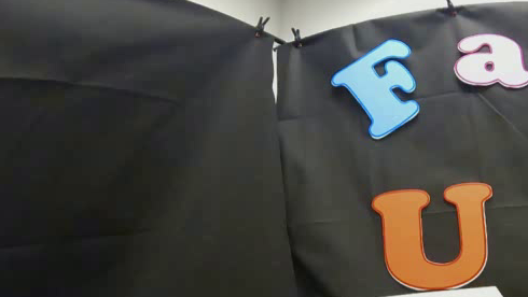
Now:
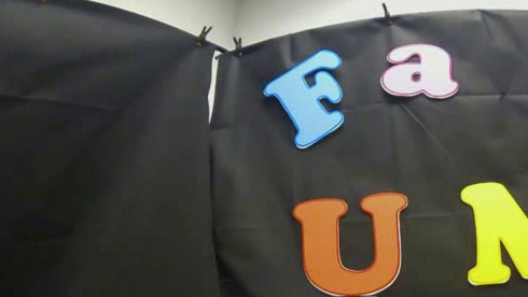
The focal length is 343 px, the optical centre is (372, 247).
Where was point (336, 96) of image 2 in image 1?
[409, 85]
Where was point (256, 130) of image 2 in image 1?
[326, 122]
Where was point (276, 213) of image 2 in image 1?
[353, 206]
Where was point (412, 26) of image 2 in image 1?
[477, 16]
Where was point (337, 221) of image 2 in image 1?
[420, 212]
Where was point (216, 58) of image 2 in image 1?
[275, 50]
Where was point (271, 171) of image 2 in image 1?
[345, 163]
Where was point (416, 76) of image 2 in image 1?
[489, 66]
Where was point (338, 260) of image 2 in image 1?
[422, 253]
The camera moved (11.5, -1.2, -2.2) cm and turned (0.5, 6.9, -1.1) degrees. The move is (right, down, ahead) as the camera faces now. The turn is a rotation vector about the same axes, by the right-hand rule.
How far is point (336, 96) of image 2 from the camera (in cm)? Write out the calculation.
In image 1: (409, 85)
Lens distortion: too large to triangulate
Depth: about 92.8 cm
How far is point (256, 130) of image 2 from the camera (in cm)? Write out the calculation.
In image 1: (326, 122)
Lens distortion: too large to triangulate
Depth: about 96.2 cm
